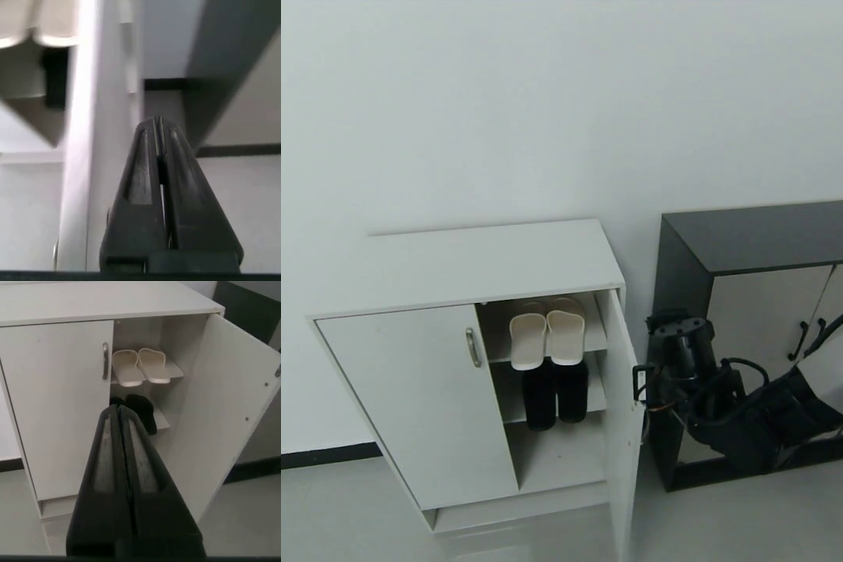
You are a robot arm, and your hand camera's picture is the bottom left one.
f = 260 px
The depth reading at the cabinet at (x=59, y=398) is 68.1 cm.
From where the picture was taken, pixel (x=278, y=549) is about 117.0 cm away.
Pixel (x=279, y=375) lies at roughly 56.4 cm from the camera.
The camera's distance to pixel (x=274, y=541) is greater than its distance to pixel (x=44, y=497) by 24.1 cm.
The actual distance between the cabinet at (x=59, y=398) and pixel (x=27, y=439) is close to 17.9 cm.
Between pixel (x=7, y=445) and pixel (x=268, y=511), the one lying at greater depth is pixel (x=268, y=511).
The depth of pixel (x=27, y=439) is 73.4 cm.
